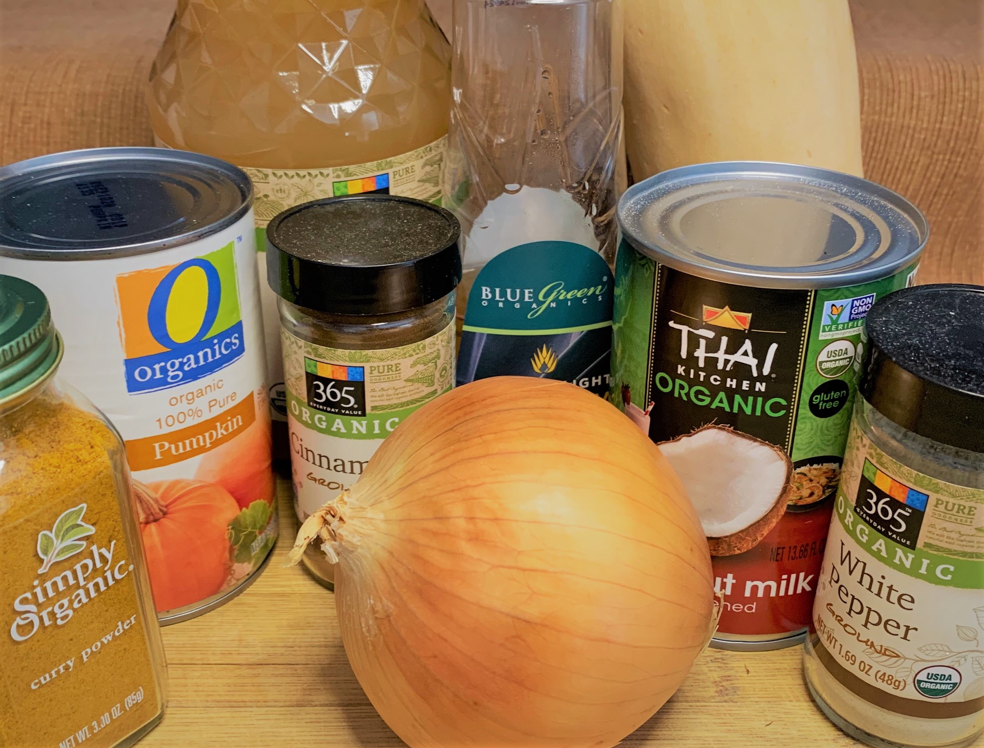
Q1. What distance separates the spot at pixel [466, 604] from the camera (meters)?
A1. I'd say 0.306 meters.

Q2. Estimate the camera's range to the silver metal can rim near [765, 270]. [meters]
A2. 0.328 meters.

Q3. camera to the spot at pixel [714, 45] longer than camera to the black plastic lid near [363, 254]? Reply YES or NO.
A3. YES

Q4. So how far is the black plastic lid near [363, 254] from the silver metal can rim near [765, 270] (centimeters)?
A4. Somewhere around 9.5 centimeters.

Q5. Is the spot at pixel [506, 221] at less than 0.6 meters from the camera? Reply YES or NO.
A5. YES

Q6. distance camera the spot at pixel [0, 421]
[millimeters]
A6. Depth: 305 millimeters.

